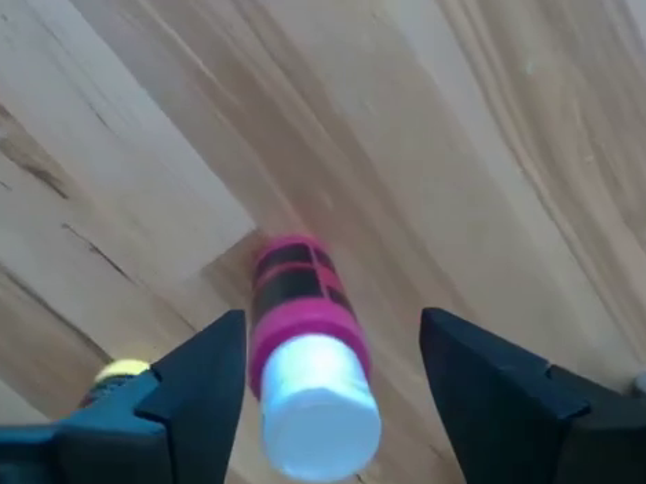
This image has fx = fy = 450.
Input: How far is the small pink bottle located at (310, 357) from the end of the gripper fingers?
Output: 1.3 centimeters
